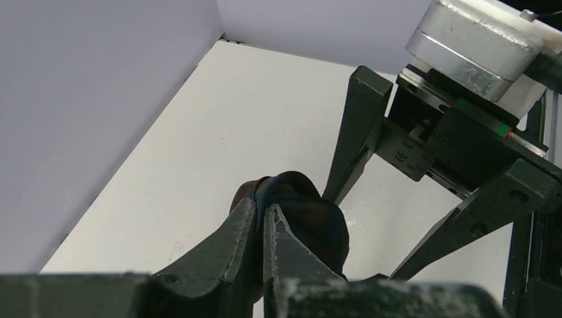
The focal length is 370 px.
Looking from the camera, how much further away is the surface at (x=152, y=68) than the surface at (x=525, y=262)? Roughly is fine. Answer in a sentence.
The offset in depth of the surface at (x=152, y=68) relative to the surface at (x=525, y=262) is 8 in.

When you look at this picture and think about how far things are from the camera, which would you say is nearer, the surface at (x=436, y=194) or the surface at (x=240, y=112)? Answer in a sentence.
Looking at the surface at (x=436, y=194) and the surface at (x=240, y=112), what sits nearer the lens is the surface at (x=436, y=194).

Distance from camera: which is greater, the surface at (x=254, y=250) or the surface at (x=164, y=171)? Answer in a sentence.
Of the pair the surface at (x=254, y=250) and the surface at (x=164, y=171), the one farther out is the surface at (x=164, y=171).

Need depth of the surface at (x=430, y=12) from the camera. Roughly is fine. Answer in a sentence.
The surface at (x=430, y=12) lies at roughly 6 in from the camera.

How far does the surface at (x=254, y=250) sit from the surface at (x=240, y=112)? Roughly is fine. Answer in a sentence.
The distance of the surface at (x=240, y=112) from the surface at (x=254, y=250) is about 27 in.

